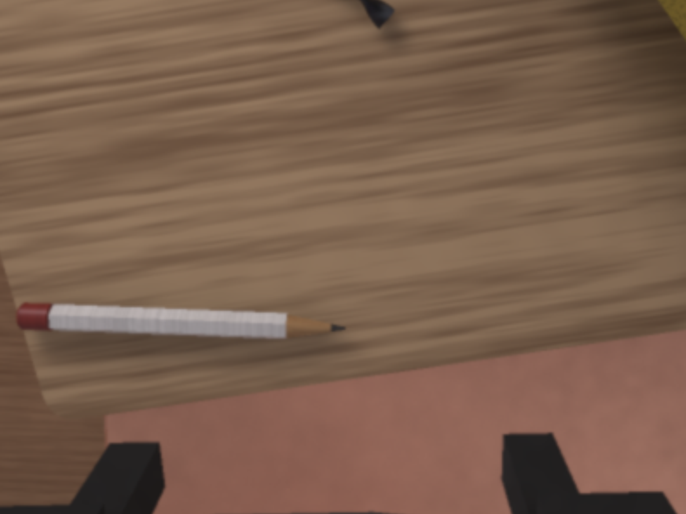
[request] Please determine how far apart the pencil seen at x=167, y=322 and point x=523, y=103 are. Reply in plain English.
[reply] Around 16.2cm.
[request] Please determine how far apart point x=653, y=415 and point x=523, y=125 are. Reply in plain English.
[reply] Around 13.8cm.
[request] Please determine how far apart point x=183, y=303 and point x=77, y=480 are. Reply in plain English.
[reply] Around 92.7cm.
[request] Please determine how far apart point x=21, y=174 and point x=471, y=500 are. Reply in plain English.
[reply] Around 23.0cm.
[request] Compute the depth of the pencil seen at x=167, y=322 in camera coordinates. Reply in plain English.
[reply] 28.3cm or so.
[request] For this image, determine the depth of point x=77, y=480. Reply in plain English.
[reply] About 109.4cm from the camera.
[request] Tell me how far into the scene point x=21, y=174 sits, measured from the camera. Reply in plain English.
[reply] 28.0cm.
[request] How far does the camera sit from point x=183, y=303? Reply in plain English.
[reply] Looks like 29.1cm.
